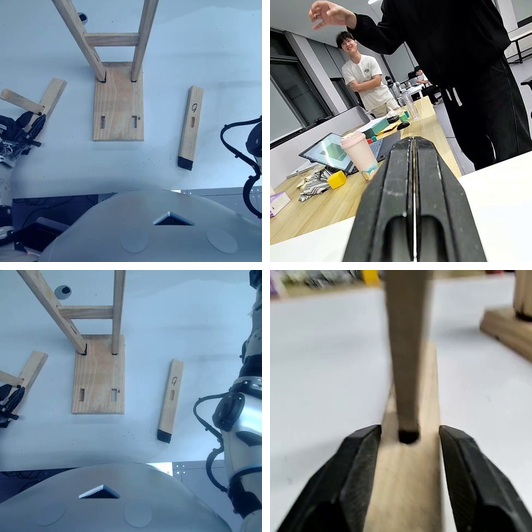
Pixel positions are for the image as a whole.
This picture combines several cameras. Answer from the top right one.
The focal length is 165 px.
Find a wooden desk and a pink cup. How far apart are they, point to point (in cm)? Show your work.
Wooden desk: pixel (298, 216), depth ≈ 61.3 cm
Pink cup: pixel (359, 153), depth ≈ 56.5 cm
Difference across the image ≈ 33.8 cm
Depth difference = 61.3 − 56.5 = 4.8 cm
Straight-line distance = √(difference across the image² + depth difference²) = √(33.8² + 4.8²) = 34.1 cm
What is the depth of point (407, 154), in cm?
7.4
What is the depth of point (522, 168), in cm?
34.1
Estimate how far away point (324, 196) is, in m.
0.670
